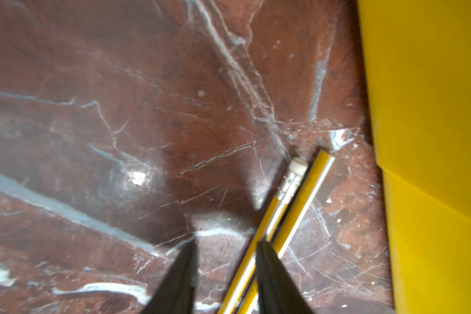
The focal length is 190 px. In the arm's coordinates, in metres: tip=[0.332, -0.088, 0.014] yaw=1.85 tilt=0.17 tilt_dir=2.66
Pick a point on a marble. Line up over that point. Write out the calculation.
Marble: pixel (146, 95)
Where the gripper would land: (225, 242)
Error right in the image ≈ -0.030 m
Error up in the image ≈ 0.073 m
Image right, in the arm's axes = (cos(yaw), sin(yaw)) = (cos(1.85), sin(1.85)) = (-0.276, 0.961)
Image up, in the arm's axes = (-sin(yaw), cos(yaw)) = (-0.961, -0.276)
Move = error right × image right + error up × image up = -0.030 × (-0.276, 0.961) + 0.073 × (-0.961, -0.276) = (-0.062, -0.049) m
Goal = tip + move = (0.332, -0.088) + (-0.062, -0.049) = (0.270, -0.137) m
Length of the move = √((-0.062)² + (-0.049)²) = 0.079 m
Lined up to begin with (within 0.02 m)? 0.079 ≥ 0.02, so no
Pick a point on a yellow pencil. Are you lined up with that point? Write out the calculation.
Yellow pencil: pixel (323, 163)
Where the gripper would land: (225, 242)
Error right in the image ≈ 0.046 m
Error up in the image ≈ 0.043 m
Image right, in the arm's axes = (cos(yaw), sin(yaw)) = (cos(1.85), sin(1.85)) = (-0.276, 0.961)
Image up, in the arm's axes = (-sin(yaw), cos(yaw)) = (-0.961, -0.276)
Move = error right × image right + error up × image up = 0.046 × (-0.276, 0.961) + 0.043 × (-0.961, -0.276) = (-0.054, 0.032) m
Goal = tip + move = (0.332, -0.088) + (-0.054, 0.032) = (0.278, -0.056) m
Length of the move = √((-0.054)² + 0.032²) = 0.063 m
Lined up (within 0.02 m)? 0.063 ≥ 0.02, so no
